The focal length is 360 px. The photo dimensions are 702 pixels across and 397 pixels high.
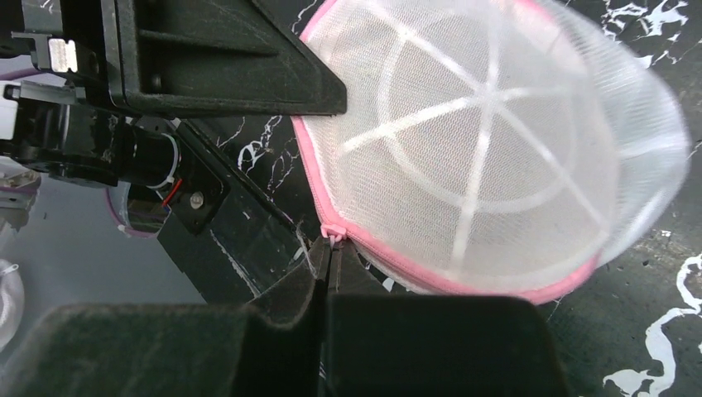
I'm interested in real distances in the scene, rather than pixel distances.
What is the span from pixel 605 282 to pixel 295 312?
227mm

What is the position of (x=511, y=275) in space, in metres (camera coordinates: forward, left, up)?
(0.141, -0.063, -0.029)

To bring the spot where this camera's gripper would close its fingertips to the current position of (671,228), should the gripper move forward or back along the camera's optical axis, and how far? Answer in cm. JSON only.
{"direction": "forward", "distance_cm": 6.0}

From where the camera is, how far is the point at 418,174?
141 mm

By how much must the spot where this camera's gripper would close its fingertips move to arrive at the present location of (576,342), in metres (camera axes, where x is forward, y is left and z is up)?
(0.074, -0.149, -0.071)

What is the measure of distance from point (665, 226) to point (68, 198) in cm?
69.1

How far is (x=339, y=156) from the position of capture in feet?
0.472

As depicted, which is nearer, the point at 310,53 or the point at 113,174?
the point at 310,53

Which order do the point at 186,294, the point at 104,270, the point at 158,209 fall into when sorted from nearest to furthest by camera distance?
the point at 186,294
the point at 158,209
the point at 104,270

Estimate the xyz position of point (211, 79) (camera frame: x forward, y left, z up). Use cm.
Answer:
(13.7, 5.4, 4.7)

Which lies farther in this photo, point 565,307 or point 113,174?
point 113,174

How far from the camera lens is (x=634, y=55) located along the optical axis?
229 millimetres

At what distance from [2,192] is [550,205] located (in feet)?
2.520

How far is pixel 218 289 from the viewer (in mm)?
366

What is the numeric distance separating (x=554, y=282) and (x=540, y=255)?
0.013 m

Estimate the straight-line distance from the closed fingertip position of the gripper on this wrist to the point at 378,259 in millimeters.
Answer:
23

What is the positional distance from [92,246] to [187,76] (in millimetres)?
467

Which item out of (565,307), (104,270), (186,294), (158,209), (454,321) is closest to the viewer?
(454,321)

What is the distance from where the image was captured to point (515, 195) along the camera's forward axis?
5.59 inches

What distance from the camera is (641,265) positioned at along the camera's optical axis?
0.701 ft

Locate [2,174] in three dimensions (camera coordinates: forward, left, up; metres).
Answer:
(0.556, 0.546, 0.043)

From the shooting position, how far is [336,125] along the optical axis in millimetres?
148

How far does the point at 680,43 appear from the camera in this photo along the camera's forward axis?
22.0 cm

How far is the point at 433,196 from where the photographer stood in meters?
0.140

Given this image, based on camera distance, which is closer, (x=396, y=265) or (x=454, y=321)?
(x=454, y=321)

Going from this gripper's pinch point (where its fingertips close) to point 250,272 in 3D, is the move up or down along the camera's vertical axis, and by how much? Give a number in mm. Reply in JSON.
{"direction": "down", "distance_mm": 51}

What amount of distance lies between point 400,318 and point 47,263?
68.2 cm
